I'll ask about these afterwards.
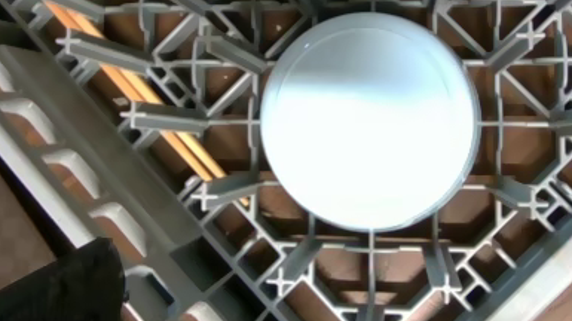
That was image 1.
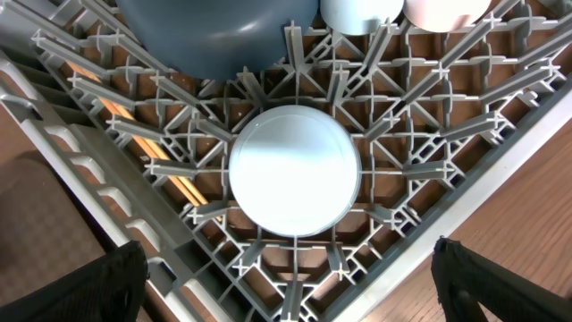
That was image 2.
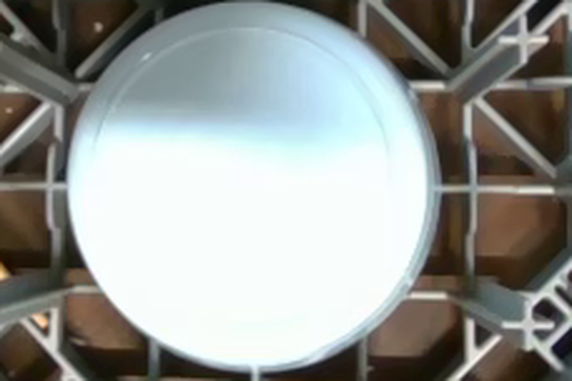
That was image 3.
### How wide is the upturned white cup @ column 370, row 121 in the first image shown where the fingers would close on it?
10.1 centimetres

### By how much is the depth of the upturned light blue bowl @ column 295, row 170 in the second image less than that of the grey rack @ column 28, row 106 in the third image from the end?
4.7 centimetres

